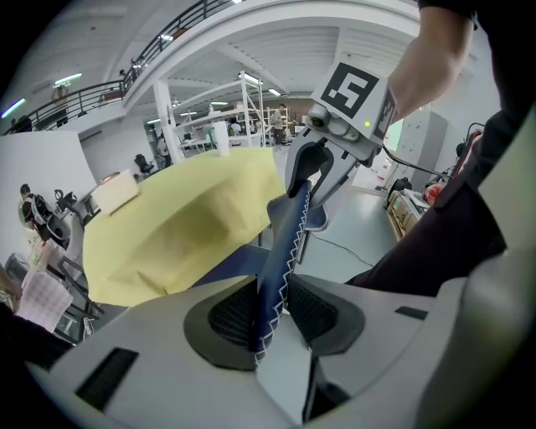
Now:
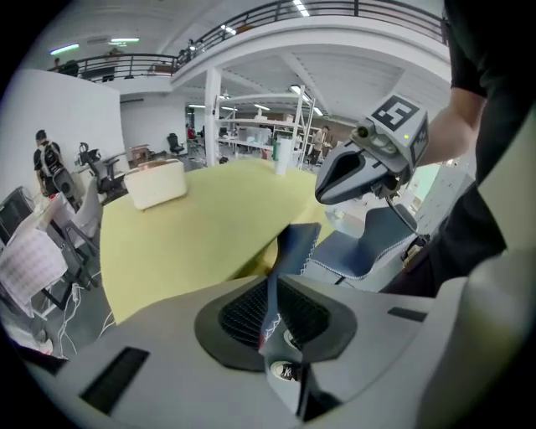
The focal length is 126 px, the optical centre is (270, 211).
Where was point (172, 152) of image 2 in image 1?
[143, 173]
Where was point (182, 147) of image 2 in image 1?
[151, 165]
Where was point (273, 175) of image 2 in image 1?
[218, 158]
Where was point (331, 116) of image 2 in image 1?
[289, 93]
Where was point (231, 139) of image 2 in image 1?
[192, 142]
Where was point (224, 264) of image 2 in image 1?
[153, 225]
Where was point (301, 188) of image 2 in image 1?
[240, 160]
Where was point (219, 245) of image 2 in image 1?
[154, 215]
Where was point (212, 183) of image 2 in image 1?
[162, 180]
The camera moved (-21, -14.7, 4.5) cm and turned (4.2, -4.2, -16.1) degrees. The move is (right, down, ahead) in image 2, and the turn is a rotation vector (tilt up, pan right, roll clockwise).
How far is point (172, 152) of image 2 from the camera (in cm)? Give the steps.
In image 1: (143, 173)
Lens distortion: too large to triangulate
Estimated depth ≈ 465.0 cm
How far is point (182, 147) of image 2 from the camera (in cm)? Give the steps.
In image 1: (151, 165)
Lens distortion: too large to triangulate
Estimated depth ≈ 470.6 cm
